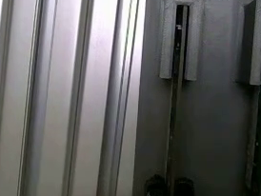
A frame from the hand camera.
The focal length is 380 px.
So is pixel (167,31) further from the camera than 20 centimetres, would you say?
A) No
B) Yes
A)
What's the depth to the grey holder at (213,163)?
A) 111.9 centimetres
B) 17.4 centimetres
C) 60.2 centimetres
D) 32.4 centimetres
B)
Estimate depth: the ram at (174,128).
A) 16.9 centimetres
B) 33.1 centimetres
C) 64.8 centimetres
A)
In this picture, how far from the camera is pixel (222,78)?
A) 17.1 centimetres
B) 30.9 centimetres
A)
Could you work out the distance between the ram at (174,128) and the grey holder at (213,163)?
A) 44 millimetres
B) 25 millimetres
B)
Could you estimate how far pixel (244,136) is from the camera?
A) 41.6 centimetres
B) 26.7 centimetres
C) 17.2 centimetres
C)
